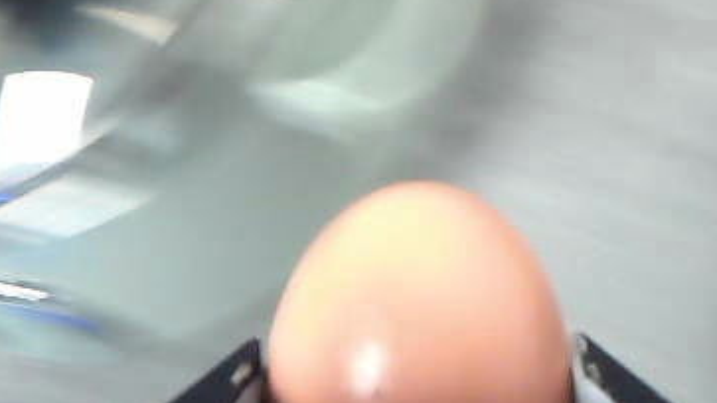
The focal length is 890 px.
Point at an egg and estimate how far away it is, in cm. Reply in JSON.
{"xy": [417, 346], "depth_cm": 10.6}
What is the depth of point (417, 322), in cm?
10.8
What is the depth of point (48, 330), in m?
0.29
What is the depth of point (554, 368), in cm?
11.4
